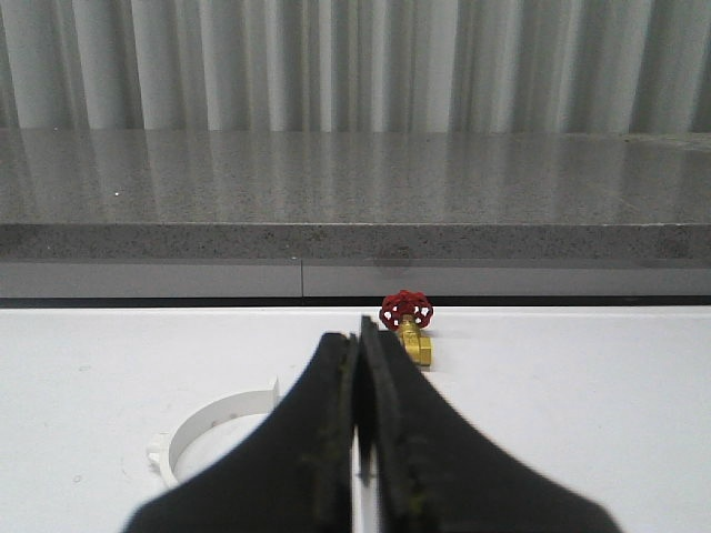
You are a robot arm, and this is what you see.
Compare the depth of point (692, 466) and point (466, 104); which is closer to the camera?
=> Point (692, 466).
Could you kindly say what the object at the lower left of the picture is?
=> It is a curved white object shaped like part of a ring.
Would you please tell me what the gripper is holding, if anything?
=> Nothing that can be seen
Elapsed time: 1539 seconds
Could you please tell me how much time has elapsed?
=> 1539 seconds
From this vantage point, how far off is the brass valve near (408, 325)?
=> Roughly 0.503 m from the viewpoint.
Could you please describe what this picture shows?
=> A dark, blurred gripper points over a white surface holding a curved white object and a brass valve with a red handle, with a speckled grey ledge and a ridged grey panel behind.
